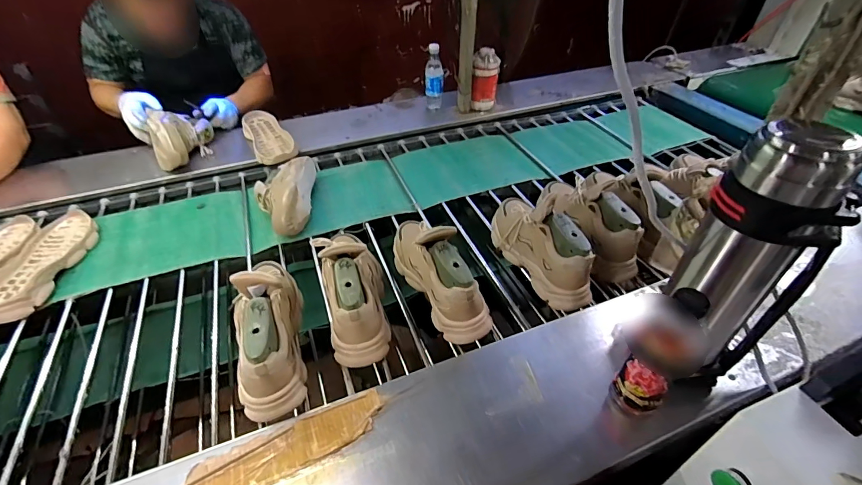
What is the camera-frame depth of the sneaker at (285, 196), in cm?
102.7
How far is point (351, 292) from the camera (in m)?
0.715
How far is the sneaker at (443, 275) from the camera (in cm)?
79.5
